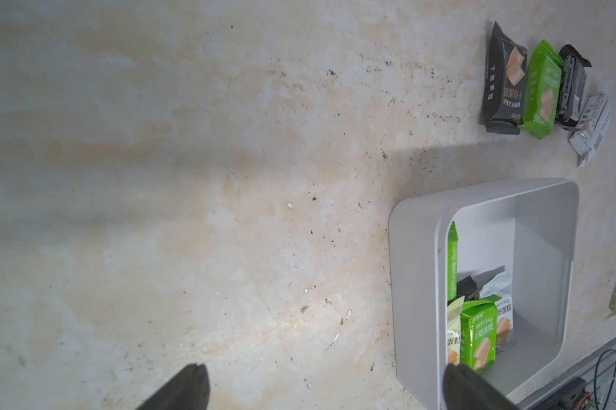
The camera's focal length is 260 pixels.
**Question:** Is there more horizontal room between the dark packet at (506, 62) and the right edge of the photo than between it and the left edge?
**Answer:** No.

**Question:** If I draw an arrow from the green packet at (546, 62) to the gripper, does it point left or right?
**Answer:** Left.

